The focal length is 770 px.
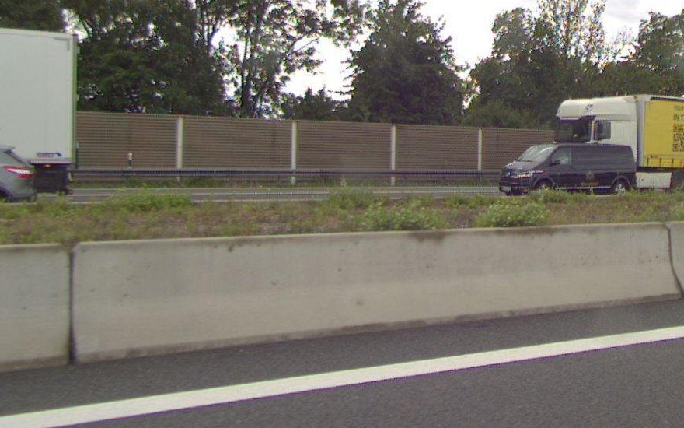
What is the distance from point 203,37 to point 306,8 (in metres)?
5.29

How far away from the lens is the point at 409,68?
40.1 meters

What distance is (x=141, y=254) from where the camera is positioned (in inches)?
237

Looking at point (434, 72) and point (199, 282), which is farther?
point (434, 72)

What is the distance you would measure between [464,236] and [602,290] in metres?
1.69

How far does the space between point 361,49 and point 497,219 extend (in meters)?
33.7

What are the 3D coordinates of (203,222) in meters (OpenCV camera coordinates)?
(-1.34, 0.07, 7.83)

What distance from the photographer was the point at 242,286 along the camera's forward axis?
6313 millimetres

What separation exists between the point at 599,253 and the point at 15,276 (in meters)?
5.36

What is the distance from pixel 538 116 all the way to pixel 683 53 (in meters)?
16.0

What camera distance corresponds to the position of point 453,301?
696 cm

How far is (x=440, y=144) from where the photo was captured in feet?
125

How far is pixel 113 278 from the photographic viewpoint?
595 centimetres

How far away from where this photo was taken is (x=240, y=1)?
37.0 meters

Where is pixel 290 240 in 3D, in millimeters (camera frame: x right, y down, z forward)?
(-411, 209, 6498)

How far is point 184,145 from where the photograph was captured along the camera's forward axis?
3340cm

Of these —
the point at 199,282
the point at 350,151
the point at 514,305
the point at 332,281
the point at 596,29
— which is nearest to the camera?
the point at 199,282

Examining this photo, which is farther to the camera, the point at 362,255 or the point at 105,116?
the point at 105,116

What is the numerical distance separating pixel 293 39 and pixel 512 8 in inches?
602

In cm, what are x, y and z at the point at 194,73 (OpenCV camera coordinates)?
(-659, -618, 3563)

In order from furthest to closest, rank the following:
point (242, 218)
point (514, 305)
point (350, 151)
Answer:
1. point (350, 151)
2. point (242, 218)
3. point (514, 305)

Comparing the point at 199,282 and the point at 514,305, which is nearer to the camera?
the point at 199,282

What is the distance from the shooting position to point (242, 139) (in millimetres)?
34277
